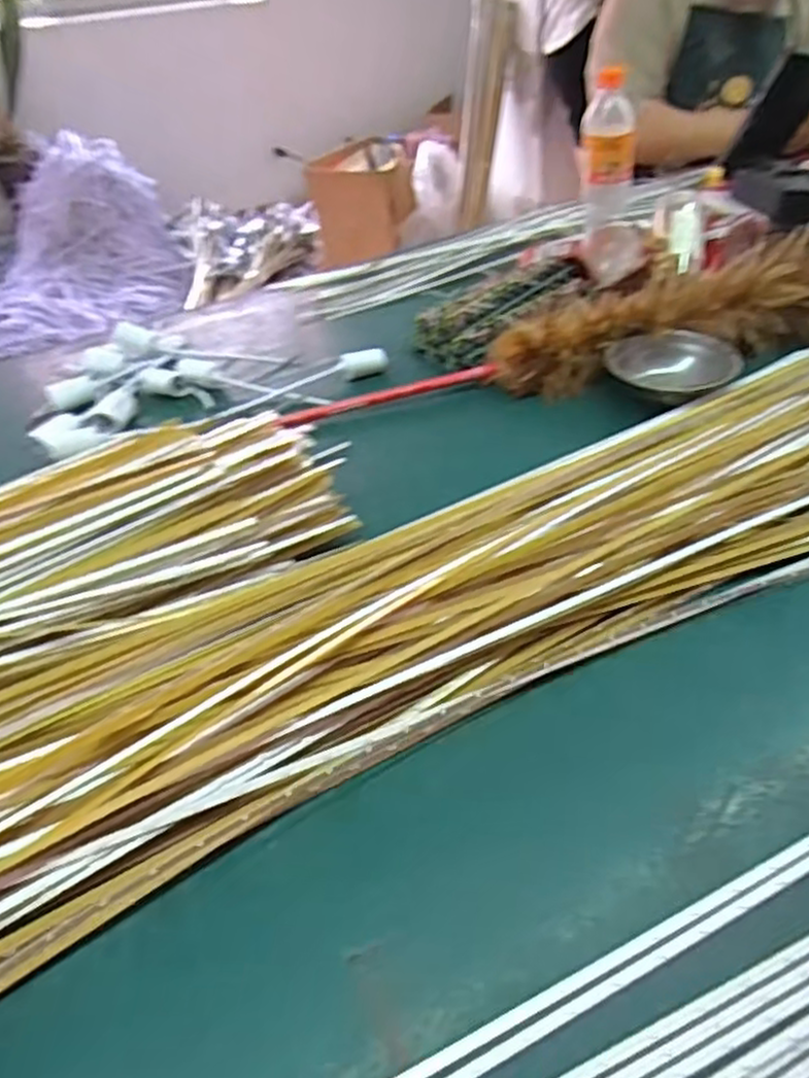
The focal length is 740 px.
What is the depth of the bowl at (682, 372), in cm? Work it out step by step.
Endpoints: (611, 377), (743, 356)
True size ~ 13.8 cm
Apparent size = sqrt((743 - 611)**2 + (377 - 356)**2) = 134 px
Distance from the camera = focal length * true size / apparent size = 740 * 13.8 / 134 = 76.2 cm
